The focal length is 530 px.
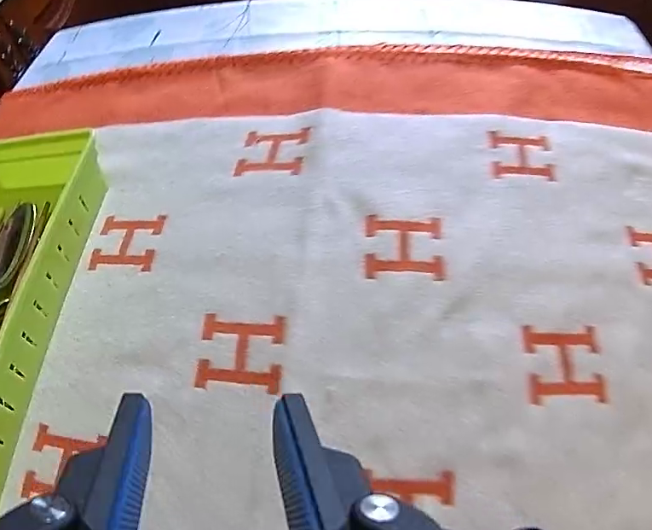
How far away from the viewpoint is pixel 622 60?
16.09 inches

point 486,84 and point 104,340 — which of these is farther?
point 486,84

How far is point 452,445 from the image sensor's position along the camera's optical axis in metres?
0.24

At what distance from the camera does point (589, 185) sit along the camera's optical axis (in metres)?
0.32

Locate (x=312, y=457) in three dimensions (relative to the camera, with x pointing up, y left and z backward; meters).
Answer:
(-0.037, 0.002, -0.097)

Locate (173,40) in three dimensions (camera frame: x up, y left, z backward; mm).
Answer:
(227, 144, -473)

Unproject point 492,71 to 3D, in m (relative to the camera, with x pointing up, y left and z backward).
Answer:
(0.157, -0.144, -0.399)

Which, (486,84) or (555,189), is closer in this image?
(555,189)

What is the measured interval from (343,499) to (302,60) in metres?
0.39

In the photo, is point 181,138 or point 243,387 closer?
point 243,387

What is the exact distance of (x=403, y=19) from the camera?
0.46 meters

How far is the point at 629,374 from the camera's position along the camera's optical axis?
0.25 m

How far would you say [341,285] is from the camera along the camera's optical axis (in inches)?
11.52

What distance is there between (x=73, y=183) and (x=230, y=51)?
22.1 centimetres

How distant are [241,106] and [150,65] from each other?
12.4cm

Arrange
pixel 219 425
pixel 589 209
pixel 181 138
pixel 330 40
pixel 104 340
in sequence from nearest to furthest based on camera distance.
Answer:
pixel 219 425 < pixel 104 340 < pixel 589 209 < pixel 181 138 < pixel 330 40

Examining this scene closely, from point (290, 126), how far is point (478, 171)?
5.42 inches

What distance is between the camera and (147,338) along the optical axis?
28.0 centimetres

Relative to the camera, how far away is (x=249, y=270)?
0.30 meters

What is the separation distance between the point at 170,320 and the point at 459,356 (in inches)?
6.35

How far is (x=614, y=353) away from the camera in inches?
10.09

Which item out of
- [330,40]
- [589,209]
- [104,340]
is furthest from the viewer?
[330,40]

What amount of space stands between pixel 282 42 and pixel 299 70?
60 mm
